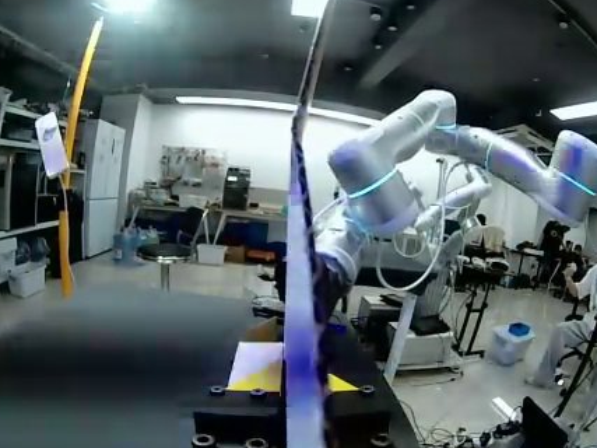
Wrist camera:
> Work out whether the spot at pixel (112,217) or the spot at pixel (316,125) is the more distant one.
The spot at pixel (316,125) is deeper.
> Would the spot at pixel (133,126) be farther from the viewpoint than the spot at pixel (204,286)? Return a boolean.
True
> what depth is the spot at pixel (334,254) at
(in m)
Estimated at 0.44 metres.
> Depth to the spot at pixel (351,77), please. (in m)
It's roughly 4.52 metres from the lens.
